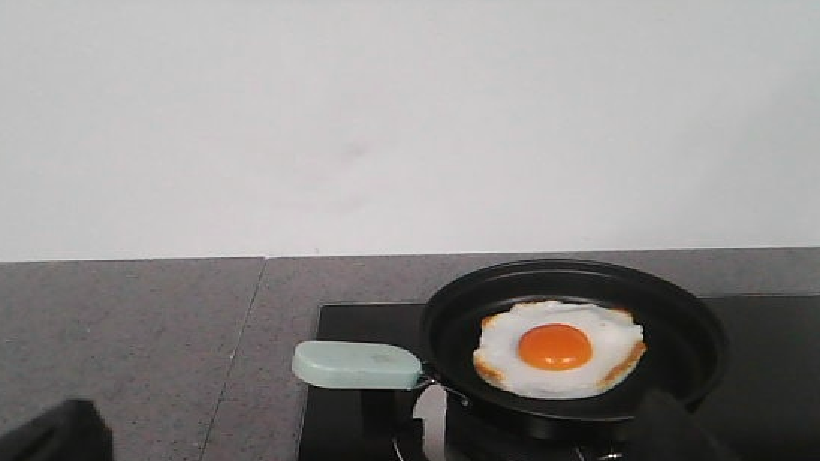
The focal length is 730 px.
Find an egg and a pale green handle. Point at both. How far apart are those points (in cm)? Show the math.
Egg: pixel (549, 347), depth ≈ 40.9 cm
Pale green handle: pixel (337, 365), depth ≈ 33.1 cm
Difference across the image ≈ 11.3 cm
Depth difference = 40.9 − 33.1 = 7.8 cm
Total distance = √(difference across the image² + depth difference²) = √(11.3² + 7.8²) = 13.7 cm
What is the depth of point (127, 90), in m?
0.621
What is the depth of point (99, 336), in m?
0.583
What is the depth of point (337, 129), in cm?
64.1
